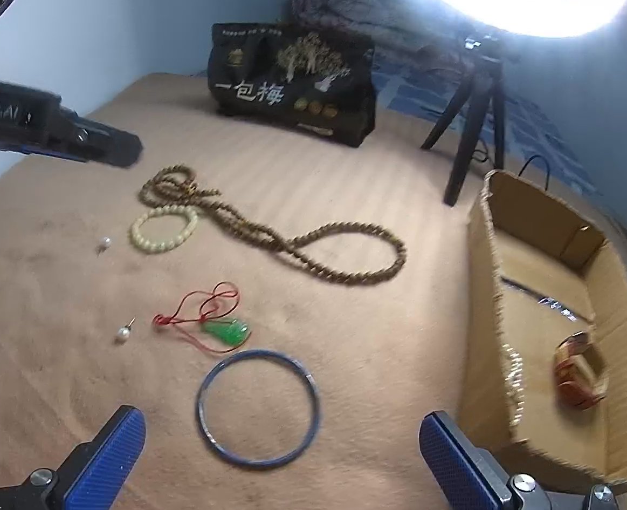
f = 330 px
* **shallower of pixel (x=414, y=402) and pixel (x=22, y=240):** Pixel (x=414, y=402)
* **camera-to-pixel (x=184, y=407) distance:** 16 centimetres
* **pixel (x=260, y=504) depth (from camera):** 13 centimetres
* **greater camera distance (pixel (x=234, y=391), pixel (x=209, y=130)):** Pixel (x=209, y=130)
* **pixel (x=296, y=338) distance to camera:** 20 centimetres
